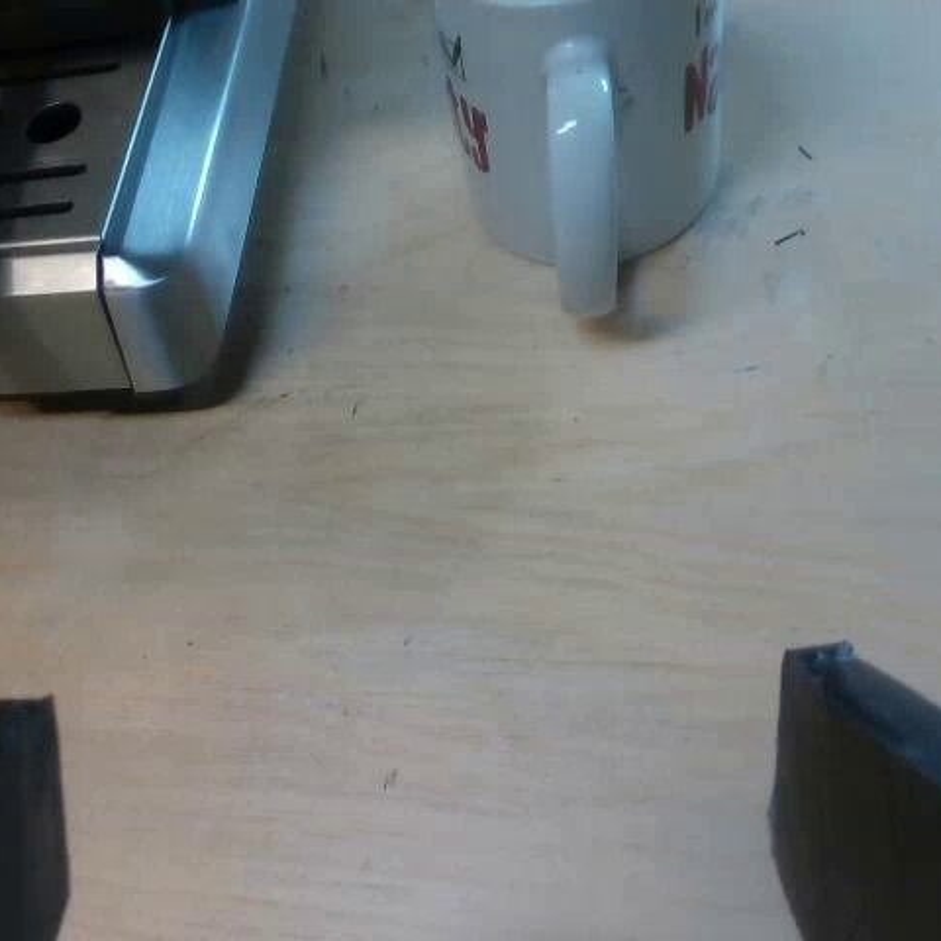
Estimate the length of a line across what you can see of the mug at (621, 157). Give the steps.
Real span ≈ 7.7 cm
Edges: (463, 157), (720, 157)
Span in the image = 720 − 463 = 257 px
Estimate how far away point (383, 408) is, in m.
0.359
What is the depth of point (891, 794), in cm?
8.7
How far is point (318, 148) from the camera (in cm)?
43.1
